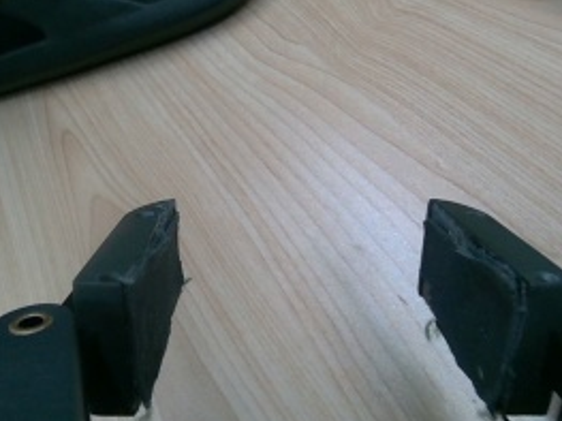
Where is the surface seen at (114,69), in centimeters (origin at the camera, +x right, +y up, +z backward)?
(-10.1, 8.5, -27.5)

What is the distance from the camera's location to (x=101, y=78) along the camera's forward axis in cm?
27.4

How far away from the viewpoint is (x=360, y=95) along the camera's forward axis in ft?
0.698

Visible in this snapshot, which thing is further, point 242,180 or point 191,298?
point 242,180

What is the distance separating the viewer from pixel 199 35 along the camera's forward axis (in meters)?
0.270

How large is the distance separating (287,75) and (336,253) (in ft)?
0.334

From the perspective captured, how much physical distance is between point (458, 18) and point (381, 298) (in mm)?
143

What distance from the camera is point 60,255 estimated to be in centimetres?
21.1

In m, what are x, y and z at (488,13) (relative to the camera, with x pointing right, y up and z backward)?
(0.096, 0.091, -0.217)

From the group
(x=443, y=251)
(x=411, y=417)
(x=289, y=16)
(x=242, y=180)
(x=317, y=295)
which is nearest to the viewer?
(x=443, y=251)

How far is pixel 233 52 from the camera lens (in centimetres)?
25.3

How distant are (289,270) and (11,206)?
0.158 meters

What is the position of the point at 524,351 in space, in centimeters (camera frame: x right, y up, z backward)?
(3.8, -2.2, -7.3)

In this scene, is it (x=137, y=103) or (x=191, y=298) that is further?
(x=137, y=103)

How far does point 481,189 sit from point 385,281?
50 millimetres

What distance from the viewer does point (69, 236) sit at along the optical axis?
0.215 metres

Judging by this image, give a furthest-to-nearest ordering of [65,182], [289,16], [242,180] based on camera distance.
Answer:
[289,16], [65,182], [242,180]

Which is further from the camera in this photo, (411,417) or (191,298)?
(191,298)

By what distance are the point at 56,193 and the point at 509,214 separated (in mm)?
206

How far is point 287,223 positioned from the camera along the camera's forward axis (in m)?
0.188

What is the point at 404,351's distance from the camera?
0.496 ft

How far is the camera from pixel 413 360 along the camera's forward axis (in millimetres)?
149

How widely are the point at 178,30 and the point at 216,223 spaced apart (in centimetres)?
13.1
